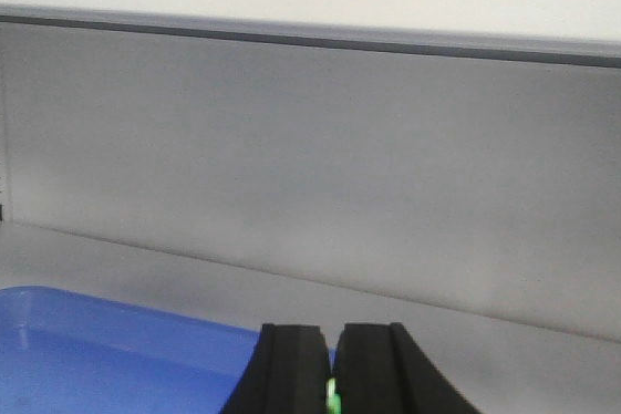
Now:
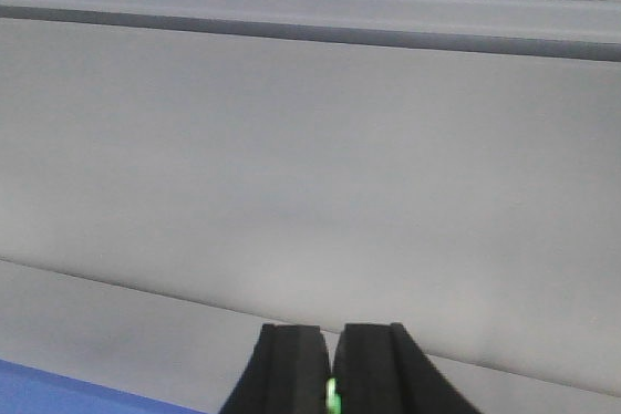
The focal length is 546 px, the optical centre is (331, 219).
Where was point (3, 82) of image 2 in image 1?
[75, 77]
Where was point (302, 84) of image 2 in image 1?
[338, 82]
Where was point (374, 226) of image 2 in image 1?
[396, 200]
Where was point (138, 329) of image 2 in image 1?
[198, 285]
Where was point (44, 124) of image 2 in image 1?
[111, 114]
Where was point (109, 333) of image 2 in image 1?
[174, 288]
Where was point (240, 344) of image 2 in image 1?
[284, 298]
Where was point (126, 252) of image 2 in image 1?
[180, 225]
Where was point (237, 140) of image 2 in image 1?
[280, 128]
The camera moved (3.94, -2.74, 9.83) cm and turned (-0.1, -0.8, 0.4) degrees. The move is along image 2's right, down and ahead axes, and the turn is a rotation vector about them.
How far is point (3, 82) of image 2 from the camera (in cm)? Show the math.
Match in image 1: (75, 77)
Lens distortion: small
Without the rotation = (75, 77) rotated by (0.1, 0.8, -0.4) degrees = (83, 79)
Shift in x = 83 - 3 = 80 px
Pixels from centre = 83 - 331 = -248 px
Depth = (focal length * move right - pixels from centre * move ahead) / shift = (546 * 3.94 - (-248) * 9.83) / 80 = (2151.24 - (-2437.84)) / 80 = 4589.08 / 80 = 57.4 cm
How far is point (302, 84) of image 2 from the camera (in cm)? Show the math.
Match in image 1: (338, 82)
Lens distortion: small
Without the rotation = (338, 82) rotated by (0.1, 0.8, -0.4) degrees = (345, 81)
Shift in x = 345 - 302 = 43 px
Pixels from centre = 345 - 331 = 14 px
Depth = (focal length * move right - pixels from centre * move ahead) / shift = (546 * 3.94 - 14 * 9.83) / 43 = (2151.24 - 137.62) / 43 = 2013.62 / 43 = 46.8 cm
